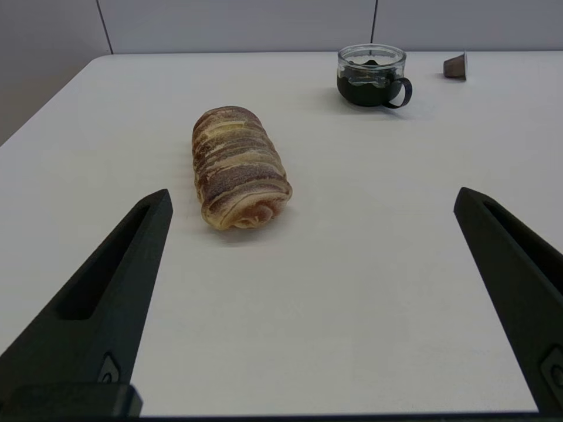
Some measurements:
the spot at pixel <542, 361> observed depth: 3.0 in
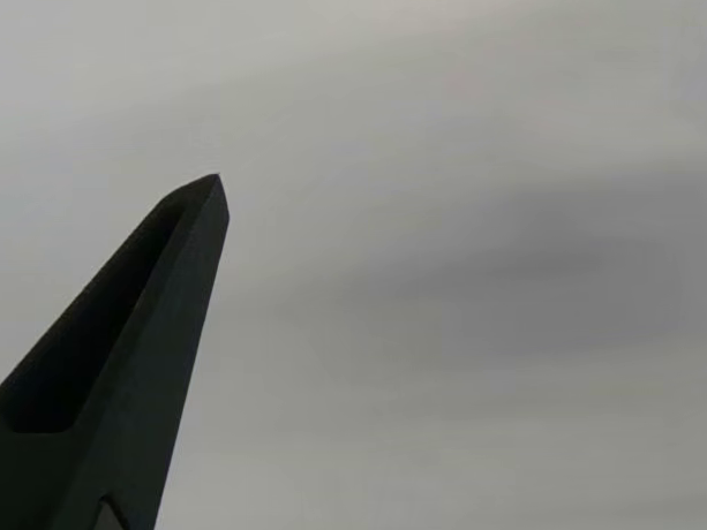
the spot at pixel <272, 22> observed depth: 8.7 in
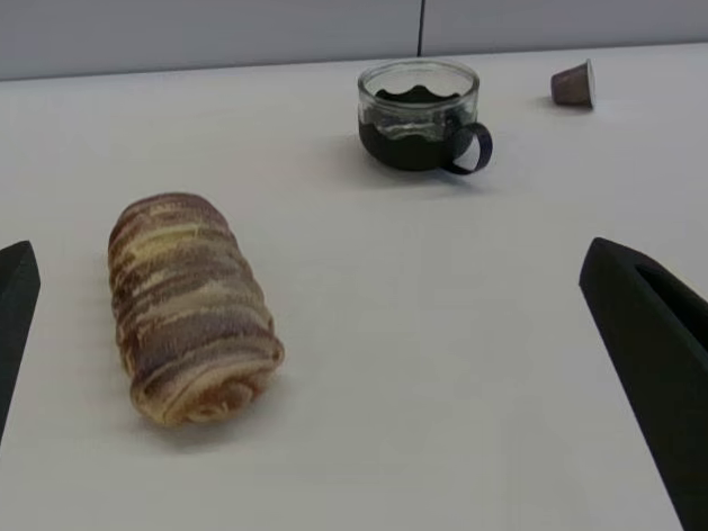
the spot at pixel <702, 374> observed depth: 3.7 in
